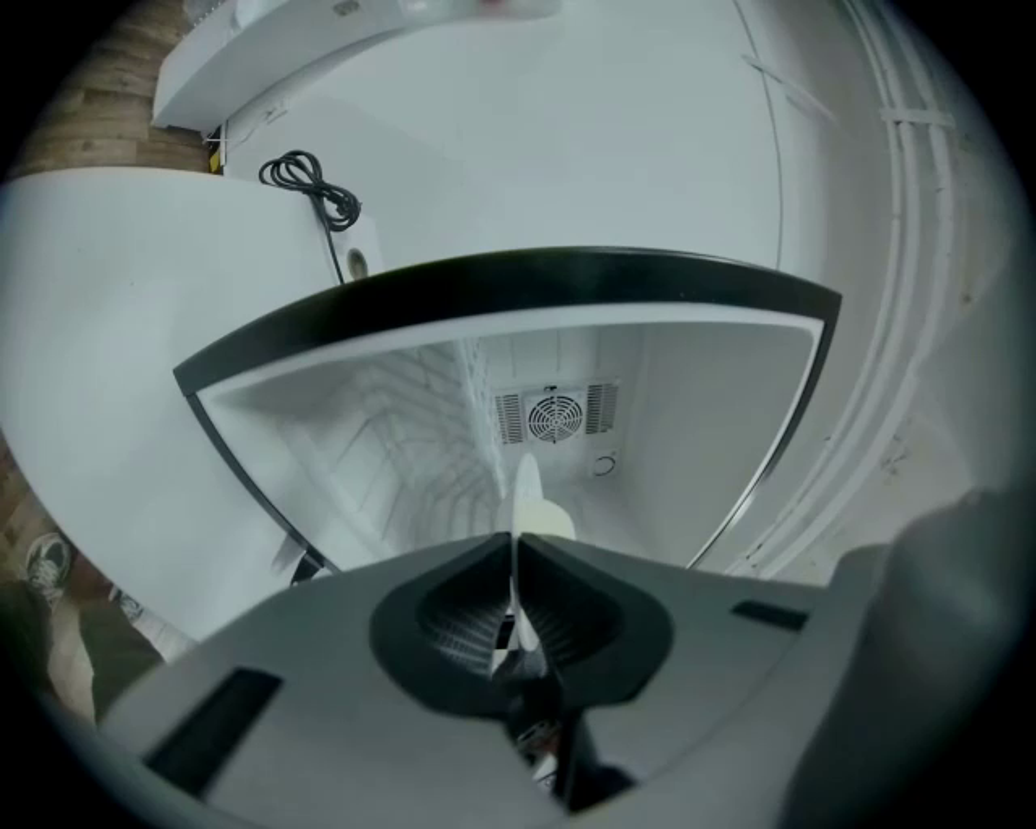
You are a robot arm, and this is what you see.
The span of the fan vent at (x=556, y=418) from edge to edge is 80 mm.
